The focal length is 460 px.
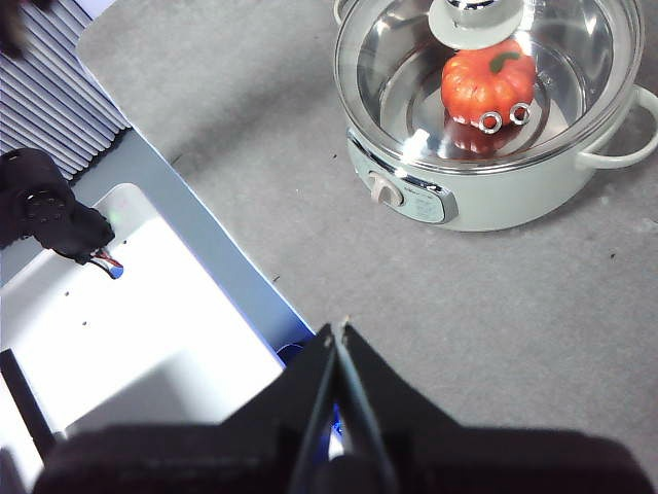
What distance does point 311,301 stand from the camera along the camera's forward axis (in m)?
0.484

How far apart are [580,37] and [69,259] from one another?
0.597 m

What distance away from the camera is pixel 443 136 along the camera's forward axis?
18.80 inches

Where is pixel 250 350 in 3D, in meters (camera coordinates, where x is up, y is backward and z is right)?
(-0.107, -0.474, -0.089)

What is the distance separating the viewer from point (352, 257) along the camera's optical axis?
49.0 cm

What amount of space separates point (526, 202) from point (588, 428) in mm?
194

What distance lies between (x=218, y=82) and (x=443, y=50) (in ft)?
0.990

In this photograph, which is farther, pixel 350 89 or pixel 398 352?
pixel 398 352

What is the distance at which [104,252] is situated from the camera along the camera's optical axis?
553 millimetres

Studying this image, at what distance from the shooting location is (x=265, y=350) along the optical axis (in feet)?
1.537

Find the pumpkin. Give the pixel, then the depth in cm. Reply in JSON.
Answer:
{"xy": [487, 84], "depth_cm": 39.1}

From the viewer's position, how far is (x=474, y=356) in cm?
42.6

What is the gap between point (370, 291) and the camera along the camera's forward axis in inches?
18.60

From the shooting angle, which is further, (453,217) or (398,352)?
(398,352)

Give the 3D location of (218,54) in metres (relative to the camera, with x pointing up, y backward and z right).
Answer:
(0.263, -0.639, -0.163)

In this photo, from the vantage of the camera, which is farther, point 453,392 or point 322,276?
point 322,276

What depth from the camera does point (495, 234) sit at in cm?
46.0

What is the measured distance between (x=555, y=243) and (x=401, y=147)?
0.618 feet
